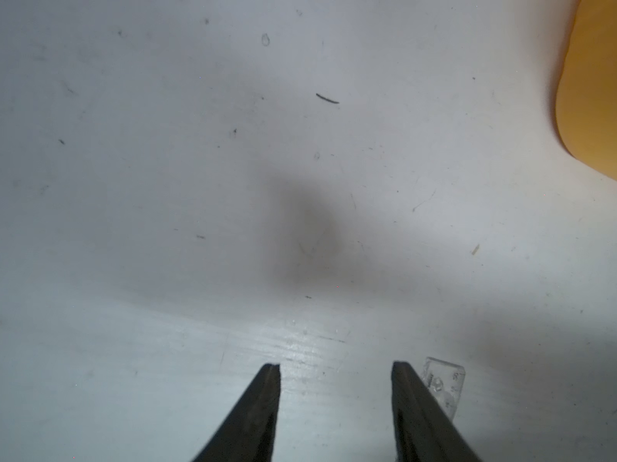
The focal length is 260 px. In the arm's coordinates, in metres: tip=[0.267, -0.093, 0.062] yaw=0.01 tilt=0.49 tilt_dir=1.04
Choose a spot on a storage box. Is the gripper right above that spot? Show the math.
Storage box: at (613, 120)
Spot straight below the gripper: (313, 315)
Offset right in the image ≈ 0.166 m
Offset up in the image ≈ 0.102 m
Image right, in the arm's axes = (cos(yaw), sin(yaw)) = (cos(0.01), sin(0.01)) = (1.000, 0.010)
Image up, in the arm's axes = (-sin(yaw), cos(yaw)) = (-0.010, 1.000)
Move = offset right × image right + offset up × image up = 0.166 × (1.000, 0.010) + 0.102 × (-0.010, 1.000) = (0.165, 0.104) m
New position = tip + move = (0.267, -0.093) + (0.165, 0.104) = (0.432, 0.011) m
Distance to move = √(0.165² + 0.104²) = 0.195 m
Lined up (within 0.02 m)? 0.195 ≥ 0.02, so no
